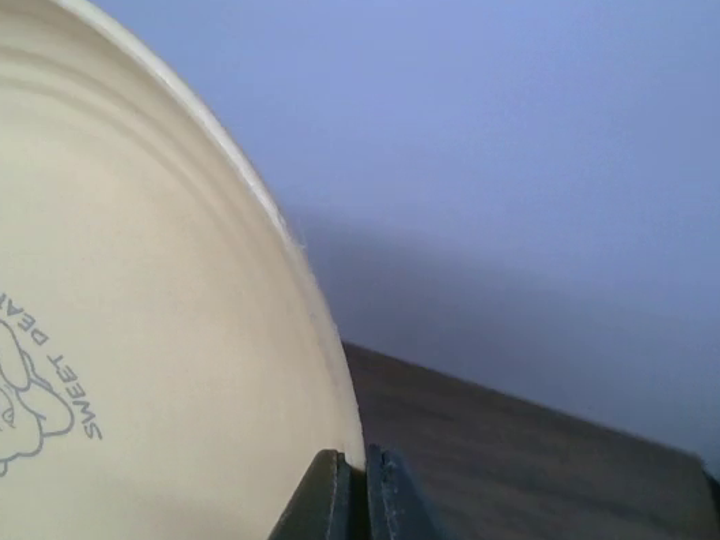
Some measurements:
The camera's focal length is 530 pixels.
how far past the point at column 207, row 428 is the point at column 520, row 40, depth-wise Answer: roughly 0.236 metres
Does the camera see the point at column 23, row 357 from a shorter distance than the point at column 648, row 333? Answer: yes
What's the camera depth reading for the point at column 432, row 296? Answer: roughly 0.490 metres
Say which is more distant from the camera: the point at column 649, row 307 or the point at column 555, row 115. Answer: the point at column 649, row 307
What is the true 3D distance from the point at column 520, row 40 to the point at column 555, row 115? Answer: roughly 0.057 metres
